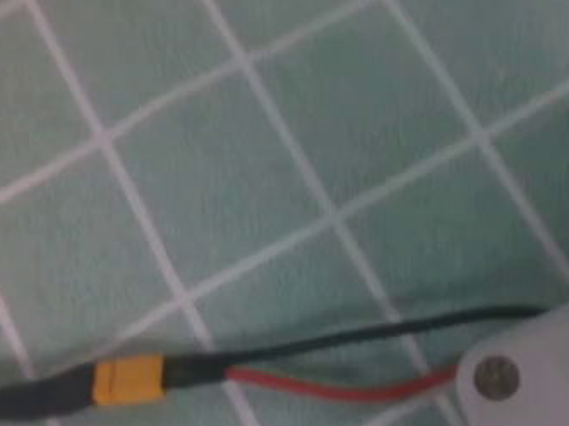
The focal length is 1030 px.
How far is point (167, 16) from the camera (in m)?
0.262
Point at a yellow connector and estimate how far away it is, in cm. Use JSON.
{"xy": [129, 380], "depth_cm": 23.0}
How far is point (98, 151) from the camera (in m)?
0.253
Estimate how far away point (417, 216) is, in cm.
23.9
